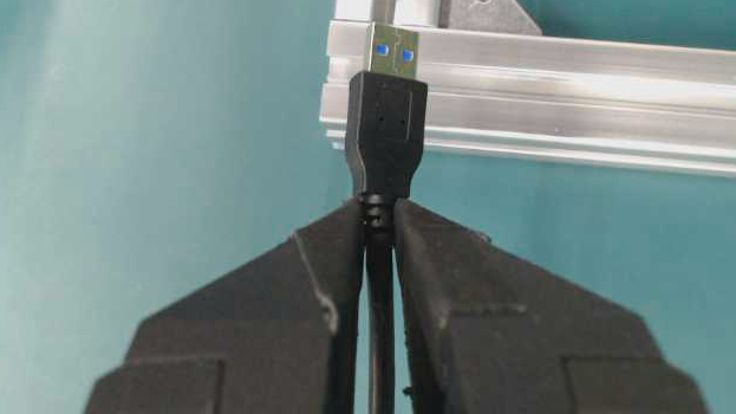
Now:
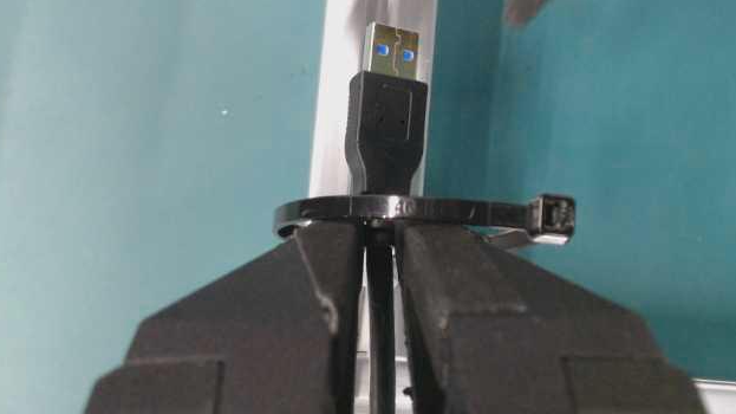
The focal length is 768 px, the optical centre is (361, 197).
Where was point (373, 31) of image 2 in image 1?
moved
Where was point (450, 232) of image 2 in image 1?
on the gripper
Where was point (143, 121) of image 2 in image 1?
out of view
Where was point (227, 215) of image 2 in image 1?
out of view
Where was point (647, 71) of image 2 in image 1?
out of view
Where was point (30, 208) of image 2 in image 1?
out of view
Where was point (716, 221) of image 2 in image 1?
out of view
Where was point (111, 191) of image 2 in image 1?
out of view
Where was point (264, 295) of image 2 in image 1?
on the gripper
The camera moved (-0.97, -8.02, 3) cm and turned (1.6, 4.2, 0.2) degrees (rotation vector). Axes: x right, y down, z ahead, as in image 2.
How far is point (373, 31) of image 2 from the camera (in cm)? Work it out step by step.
In image 1: it moved, so can't triangulate
Depth ~ 16.8 cm
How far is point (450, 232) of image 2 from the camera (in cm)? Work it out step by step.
In image 1: it moves with the camera, so can't triangulate
Depth ~ 12.0 cm
